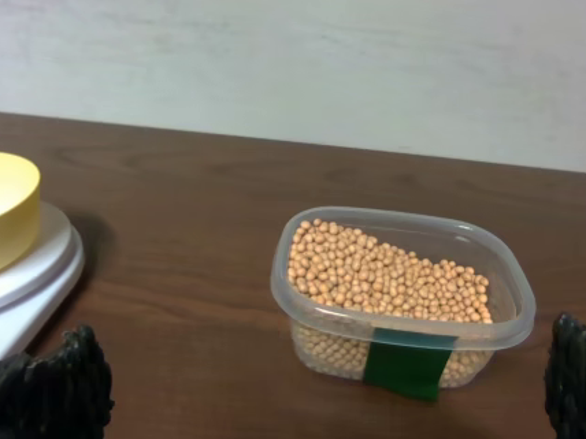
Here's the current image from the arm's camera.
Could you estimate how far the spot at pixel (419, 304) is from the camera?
282 mm
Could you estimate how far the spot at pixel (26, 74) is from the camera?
597 mm
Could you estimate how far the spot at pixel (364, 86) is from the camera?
576 mm
